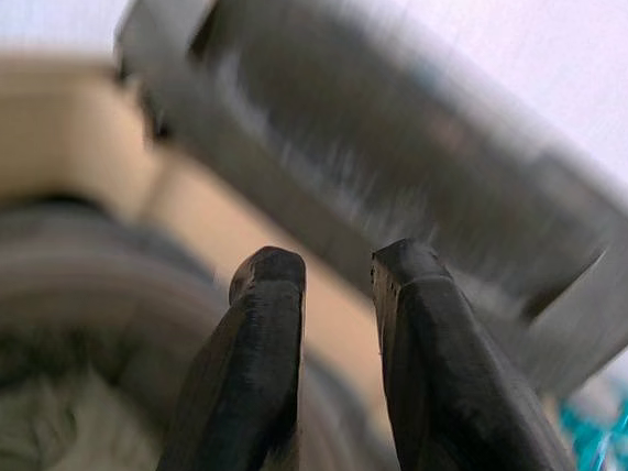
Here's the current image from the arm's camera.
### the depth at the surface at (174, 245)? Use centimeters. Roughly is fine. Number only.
38

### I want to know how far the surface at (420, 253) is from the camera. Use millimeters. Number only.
92

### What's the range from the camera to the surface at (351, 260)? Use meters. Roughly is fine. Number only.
0.34

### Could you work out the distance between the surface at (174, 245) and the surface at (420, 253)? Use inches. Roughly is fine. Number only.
13

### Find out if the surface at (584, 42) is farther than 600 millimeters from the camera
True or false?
false

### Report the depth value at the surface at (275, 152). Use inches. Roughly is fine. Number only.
13

